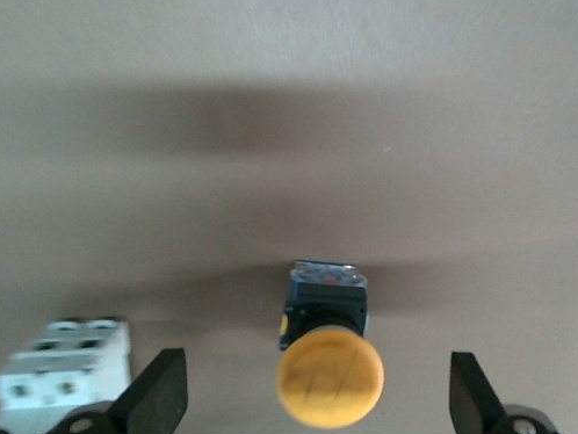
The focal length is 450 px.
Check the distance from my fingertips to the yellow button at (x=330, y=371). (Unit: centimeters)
About 1.0 centimeters.
